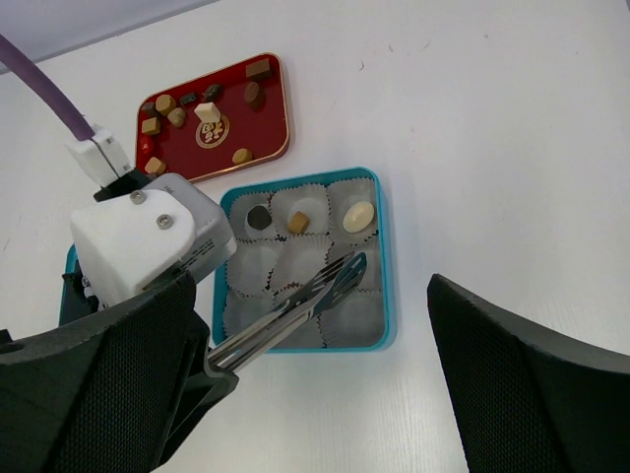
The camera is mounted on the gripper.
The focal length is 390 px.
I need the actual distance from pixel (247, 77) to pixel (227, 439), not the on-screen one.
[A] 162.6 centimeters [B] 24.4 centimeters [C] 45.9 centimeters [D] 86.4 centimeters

[C] 45.9 centimeters

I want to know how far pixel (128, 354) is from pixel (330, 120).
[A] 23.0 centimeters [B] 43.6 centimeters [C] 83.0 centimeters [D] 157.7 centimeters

[B] 43.6 centimeters

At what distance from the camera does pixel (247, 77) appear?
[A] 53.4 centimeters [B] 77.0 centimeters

[A] 53.4 centimeters

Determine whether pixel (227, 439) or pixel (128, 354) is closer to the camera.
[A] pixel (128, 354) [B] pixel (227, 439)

[A] pixel (128, 354)

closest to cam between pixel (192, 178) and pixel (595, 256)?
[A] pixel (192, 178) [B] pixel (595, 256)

[B] pixel (595, 256)

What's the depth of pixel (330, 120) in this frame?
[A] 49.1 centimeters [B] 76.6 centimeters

[A] 49.1 centimeters

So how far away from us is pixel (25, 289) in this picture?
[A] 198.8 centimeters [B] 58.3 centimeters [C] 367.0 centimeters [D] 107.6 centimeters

[B] 58.3 centimeters

